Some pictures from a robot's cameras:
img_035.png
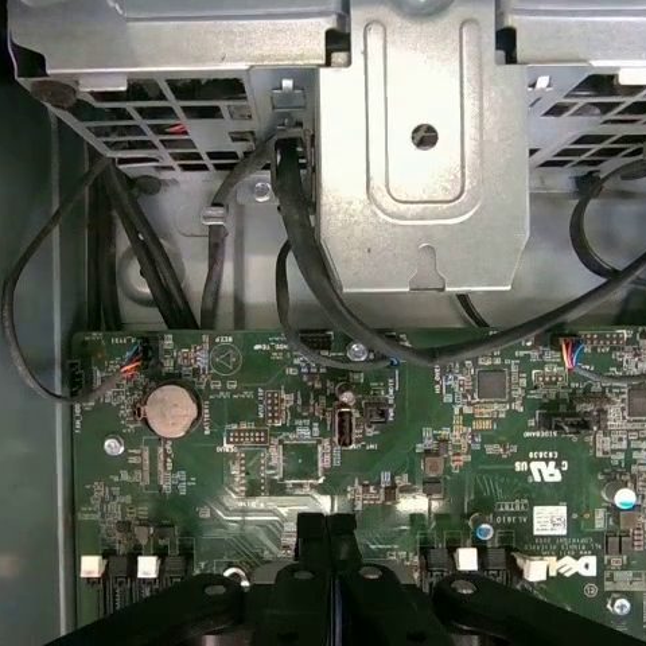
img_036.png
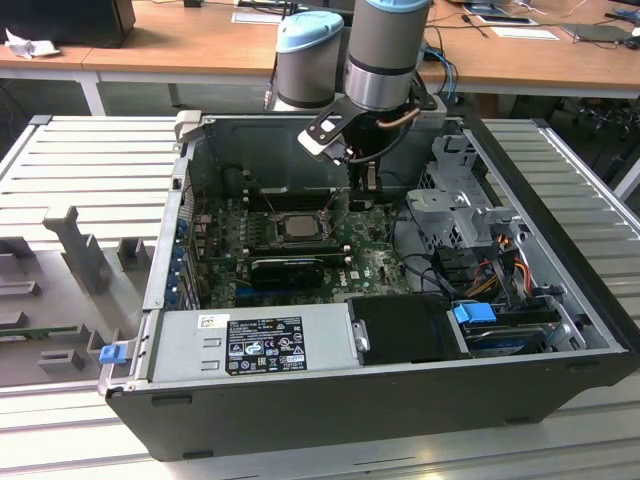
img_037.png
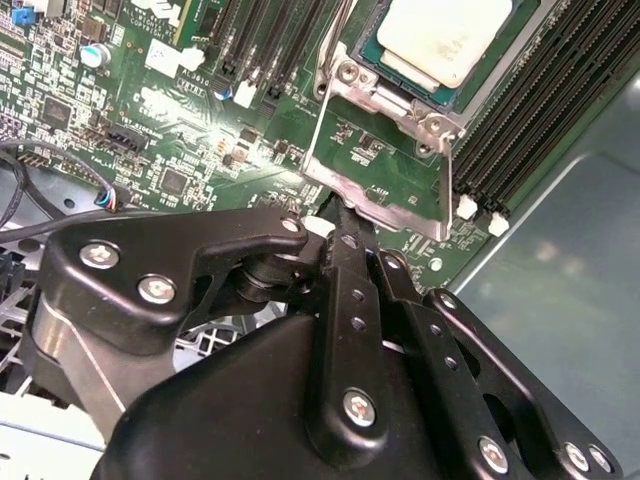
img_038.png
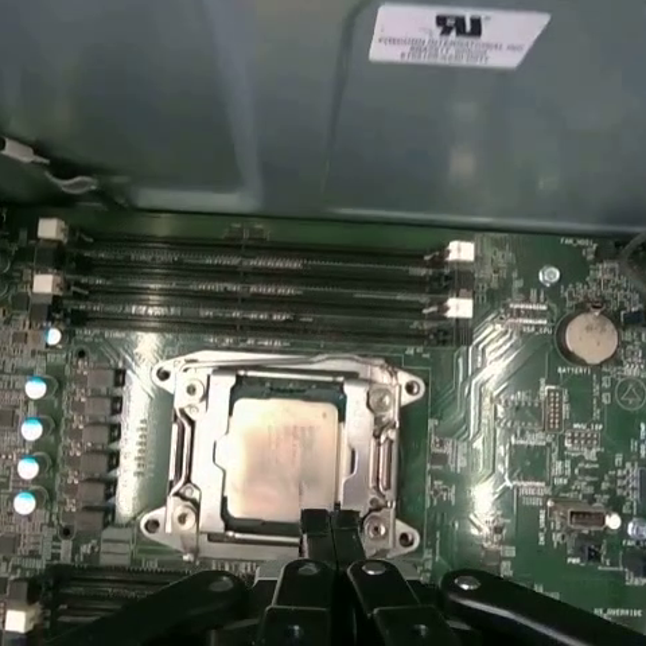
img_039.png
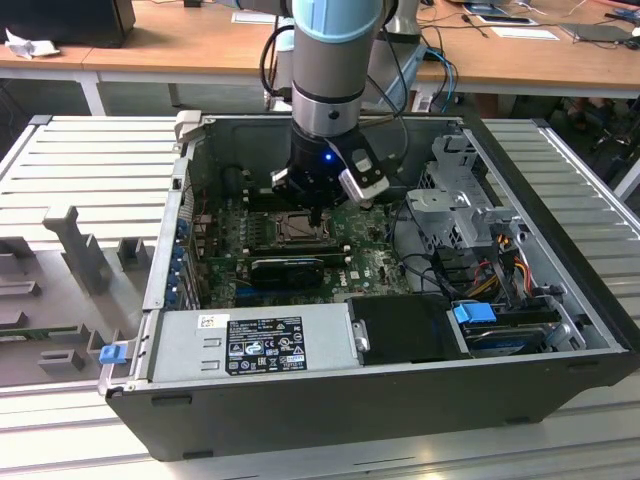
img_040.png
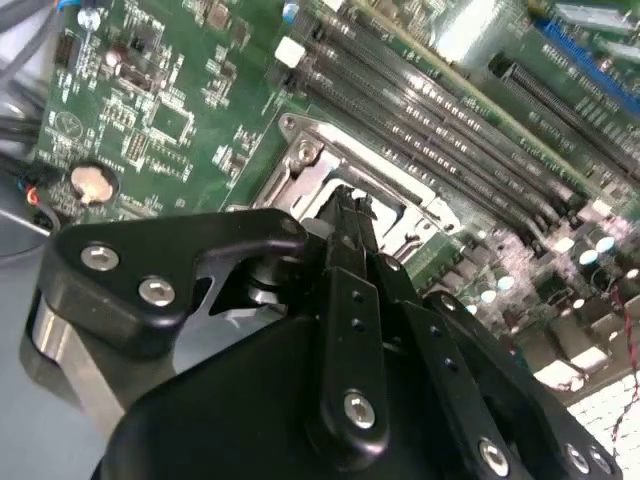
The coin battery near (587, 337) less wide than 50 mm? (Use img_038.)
Yes.

